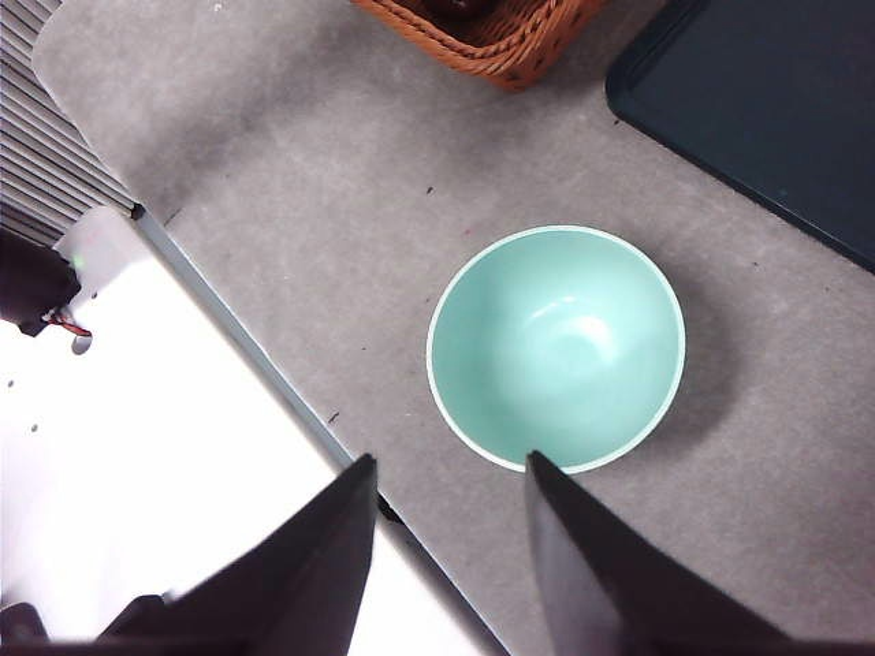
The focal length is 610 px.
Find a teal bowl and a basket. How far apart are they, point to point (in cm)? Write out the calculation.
Teal bowl: at (554, 351), depth ~ 33.6 cm
Basket: at (509, 47), depth ~ 33.6 cm
Difference across the image ~ 16.8 cm
Depth difference = 33.6 - 33.6 = 0.0 cm
Total distance = sqrt(difference across the image**2 + depth difference**2) = sqrt(16.8**2 + 0.0**2) = 16.8 cm
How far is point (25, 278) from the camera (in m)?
0.45
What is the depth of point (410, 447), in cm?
35.1
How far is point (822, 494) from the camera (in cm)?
27.8
